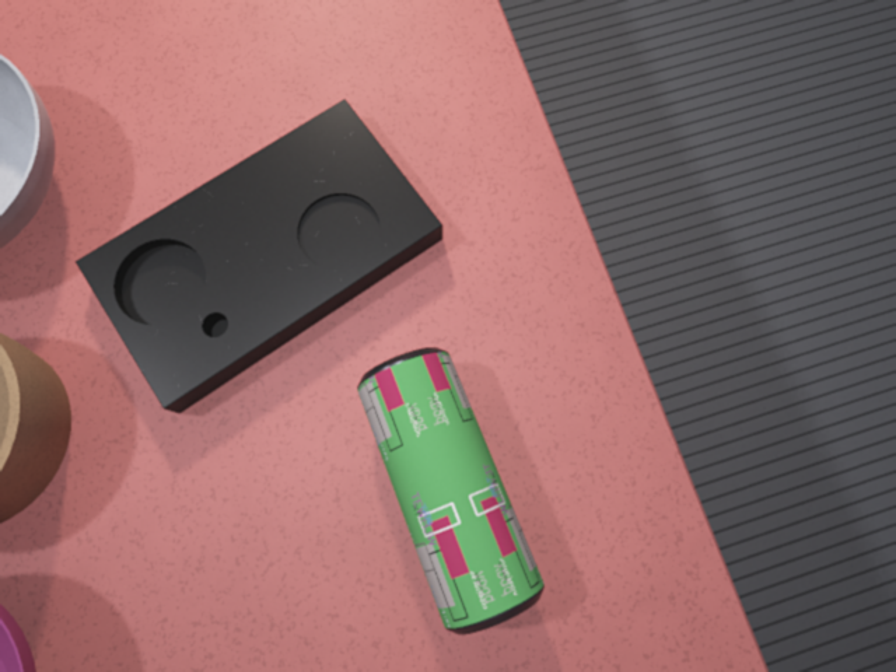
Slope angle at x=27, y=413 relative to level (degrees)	89
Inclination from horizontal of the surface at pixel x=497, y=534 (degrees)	30
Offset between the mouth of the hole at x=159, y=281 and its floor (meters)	0.01
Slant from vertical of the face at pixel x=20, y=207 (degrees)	6
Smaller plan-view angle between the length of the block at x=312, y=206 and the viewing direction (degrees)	54
